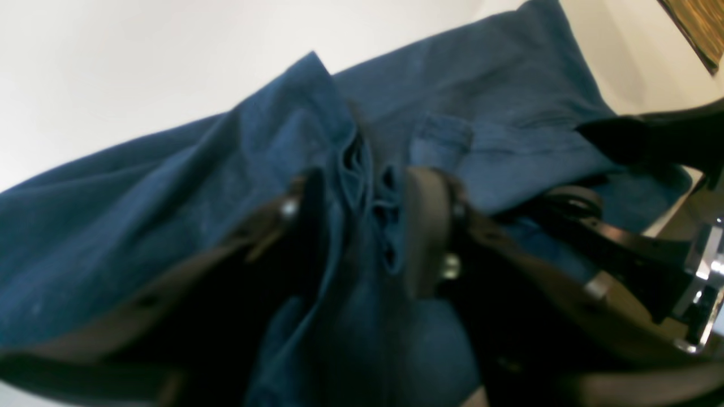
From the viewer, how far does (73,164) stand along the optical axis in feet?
0.408

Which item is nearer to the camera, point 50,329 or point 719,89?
point 50,329

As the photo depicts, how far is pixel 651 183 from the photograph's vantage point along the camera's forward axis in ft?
0.760

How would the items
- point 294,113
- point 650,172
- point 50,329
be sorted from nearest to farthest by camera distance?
1. point 50,329
2. point 294,113
3. point 650,172

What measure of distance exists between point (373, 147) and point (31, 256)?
0.461 feet

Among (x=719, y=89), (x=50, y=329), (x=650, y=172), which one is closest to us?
(x=50, y=329)

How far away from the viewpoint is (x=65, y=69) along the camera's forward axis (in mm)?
137

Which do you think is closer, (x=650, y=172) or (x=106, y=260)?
(x=106, y=260)

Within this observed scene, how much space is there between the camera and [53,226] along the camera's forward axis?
112mm

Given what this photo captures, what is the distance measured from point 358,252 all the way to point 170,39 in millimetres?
147

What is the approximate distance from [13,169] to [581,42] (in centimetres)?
41.6

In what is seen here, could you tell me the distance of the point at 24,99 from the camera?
12.9 cm

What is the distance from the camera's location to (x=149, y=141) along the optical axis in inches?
5.29

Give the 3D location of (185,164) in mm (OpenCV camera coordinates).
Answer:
(-76, -18, 128)

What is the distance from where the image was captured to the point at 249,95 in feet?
0.527

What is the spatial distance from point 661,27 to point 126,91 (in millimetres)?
533

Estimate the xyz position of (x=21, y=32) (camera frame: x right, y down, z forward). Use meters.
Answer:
(-0.160, -0.081, 0.137)

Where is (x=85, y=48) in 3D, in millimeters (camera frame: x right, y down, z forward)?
(-134, -75, 143)

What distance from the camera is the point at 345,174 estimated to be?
0.473 ft

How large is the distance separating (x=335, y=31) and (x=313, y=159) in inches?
3.98

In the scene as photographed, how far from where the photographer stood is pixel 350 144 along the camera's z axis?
0.487 feet

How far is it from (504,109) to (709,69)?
392 millimetres

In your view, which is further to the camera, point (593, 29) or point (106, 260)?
point (593, 29)
